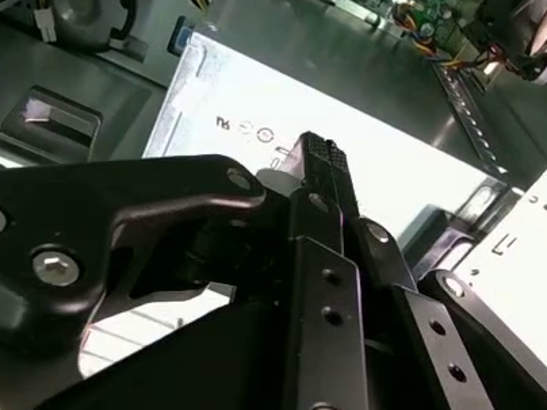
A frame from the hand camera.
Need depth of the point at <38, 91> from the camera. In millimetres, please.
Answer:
Maybe 212 millimetres.
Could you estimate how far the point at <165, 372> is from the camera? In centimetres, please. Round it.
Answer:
I'd say 7 centimetres.
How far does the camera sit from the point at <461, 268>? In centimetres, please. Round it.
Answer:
Around 22 centimetres.
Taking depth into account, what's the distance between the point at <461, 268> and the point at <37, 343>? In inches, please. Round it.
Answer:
Best guess: 8 inches.
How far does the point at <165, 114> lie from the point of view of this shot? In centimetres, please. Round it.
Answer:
21 centimetres, roughly.
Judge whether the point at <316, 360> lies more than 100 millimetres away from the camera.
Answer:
no
